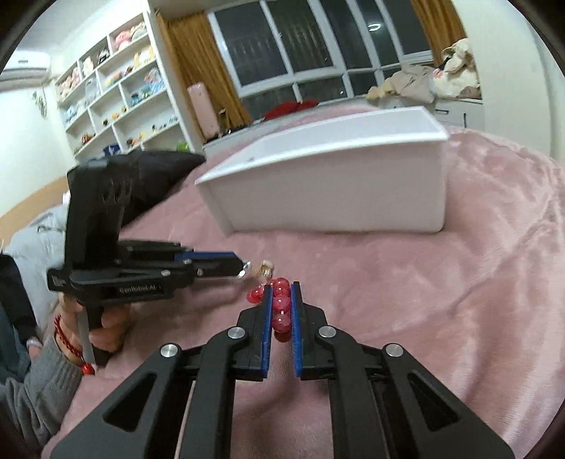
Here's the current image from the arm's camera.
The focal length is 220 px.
**Which has the larger distance to the camera, the spot at (263, 391) or the dark pillow at pixel (159, 170)?**
the dark pillow at pixel (159, 170)

**Which has the larger distance to the camera, the spot at (309, 185) or the spot at (297, 67)?**
the spot at (297, 67)

**Which has the larger distance to the camera, the spot at (309, 142) or the spot at (242, 120)?**
the spot at (242, 120)

**Does the gap between the lens and the spot at (228, 71) exceed 300 cm? Yes or no?**
no

**Distance of the spot at (309, 185) relative to the dark pillow at pixel (159, 170)? Measure in centimeters.**
58.4 cm

**How far away does the spot at (234, 55) sit from the point where this was shot? Measure in centimeters.**
176.5 cm

